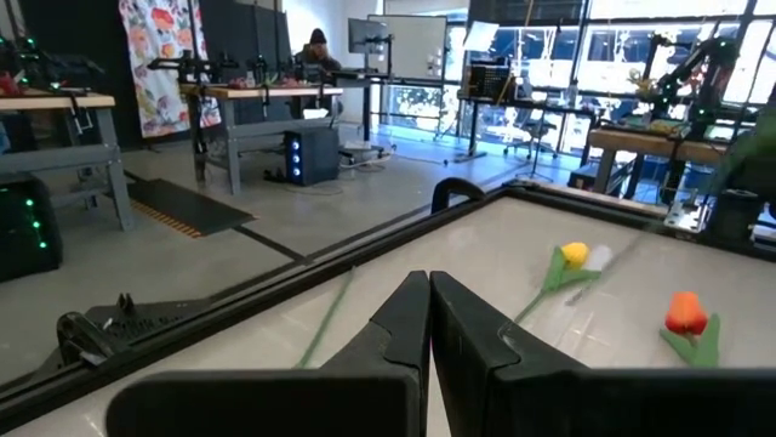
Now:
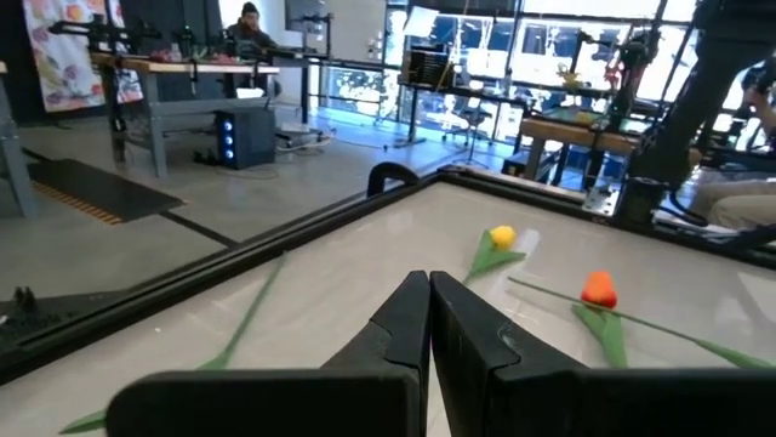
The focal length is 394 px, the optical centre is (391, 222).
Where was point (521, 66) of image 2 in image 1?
[588, 74]
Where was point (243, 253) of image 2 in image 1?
[313, 268]
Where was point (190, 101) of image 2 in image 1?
[262, 123]
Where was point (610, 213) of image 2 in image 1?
[698, 228]
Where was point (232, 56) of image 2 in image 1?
[299, 80]
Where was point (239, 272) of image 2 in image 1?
[312, 285]
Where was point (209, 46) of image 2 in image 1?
[279, 72]
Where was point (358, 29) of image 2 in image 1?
[418, 48]
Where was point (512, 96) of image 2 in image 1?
[578, 106]
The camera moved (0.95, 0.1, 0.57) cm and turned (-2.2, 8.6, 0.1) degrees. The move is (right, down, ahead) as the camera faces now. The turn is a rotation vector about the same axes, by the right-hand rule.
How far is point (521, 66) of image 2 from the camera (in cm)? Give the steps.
Same point in image 1: (588, 74)
Lens distortion: small
Corrected for the turn = (588, 74) rotated by (2.2, -8.6, -0.1) degrees = (521, 66)
Shift in x = 521 - 521 = 0 px, too small to triangulate
Estimated depth: about 433.7 cm
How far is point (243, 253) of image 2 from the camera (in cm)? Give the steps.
Same point in image 1: (313, 268)
Lens distortion: small
Corrected for the turn = (313, 268) rotated by (2.2, -8.6, -0.1) degrees = (250, 255)
Shift in x = 250 - 243 = 7 px, too small to triangulate
Estimated depth: about 44.9 cm
